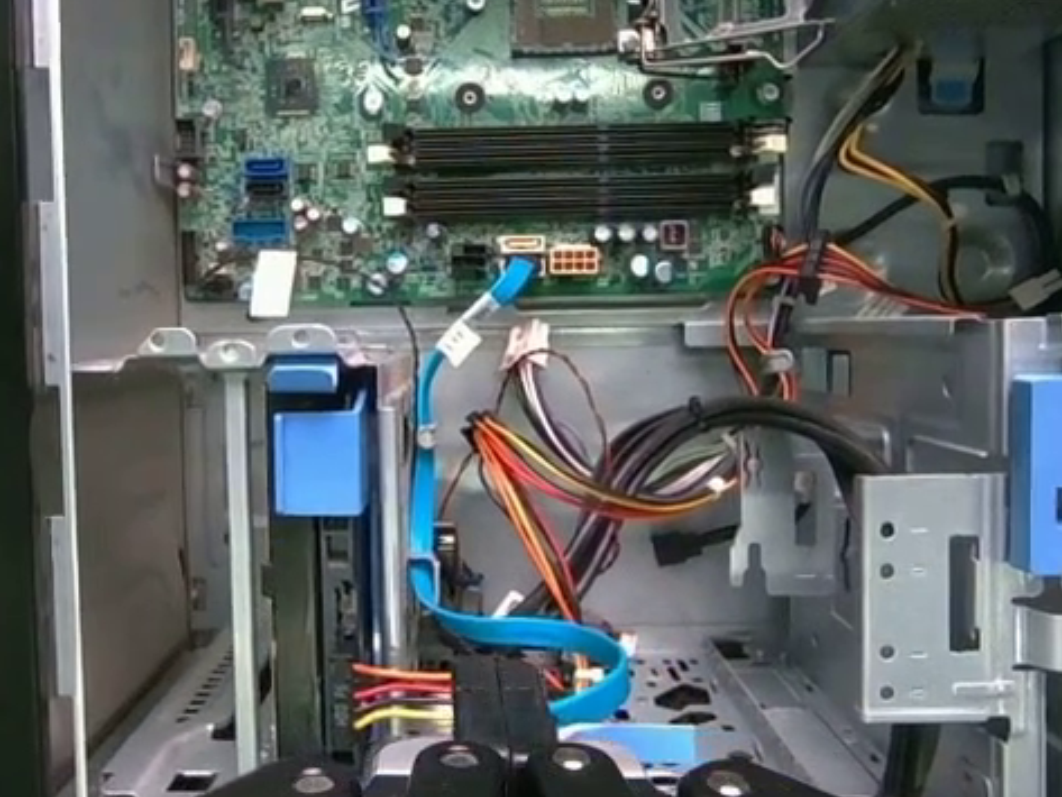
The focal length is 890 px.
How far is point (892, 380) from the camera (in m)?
0.270
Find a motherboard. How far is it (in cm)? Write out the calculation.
Position in the image: (441, 3)
Edge pixels: (176, 56), (764, 56)
Apparent span = 764 - 176 = 588 px
True span ≈ 23.3 cm
Depth = focal length * true span / apparent span = 890 * 23.3 / 588 = 35.3 cm
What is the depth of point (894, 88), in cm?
33.6
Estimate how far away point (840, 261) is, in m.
0.320
